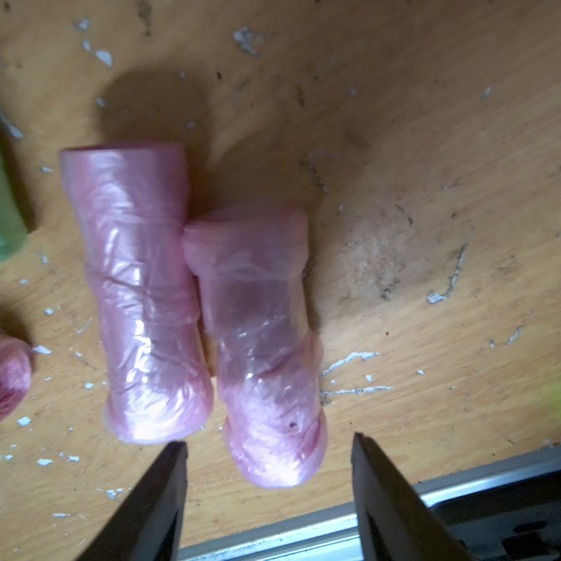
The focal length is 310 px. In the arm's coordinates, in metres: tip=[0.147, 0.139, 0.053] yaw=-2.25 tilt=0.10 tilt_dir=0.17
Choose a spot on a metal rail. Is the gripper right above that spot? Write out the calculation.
Metal rail: pixel (292, 539)
Where the gripper would land: (267, 418)
Offset right in the picture ≈ 0.014 m
Offset up in the picture ≈ -0.125 m
Picture right, in the arm's axes = (cos(yaw), sin(yaw)) = (cos(-2.25), sin(-2.25)) = (-0.628, -0.778)
Picture up, in the arm's axes = (-sin(yaw), cos(yaw)) = (0.778, -0.628)
Move = offset right · picture right + offset up · picture up = 0.014 · (-0.628, -0.778) + (-0.125) · (0.778, -0.628) = (-0.106, 0.068) m
Target = tip + move = (0.147, 0.139) + (-0.106, 0.068) = (0.041, 0.207) m
Distance to move = √((-0.106)² + 0.068²) = 0.126 m
Lined up (within 0.02 m)? 0.126 ≥ 0.02, so no
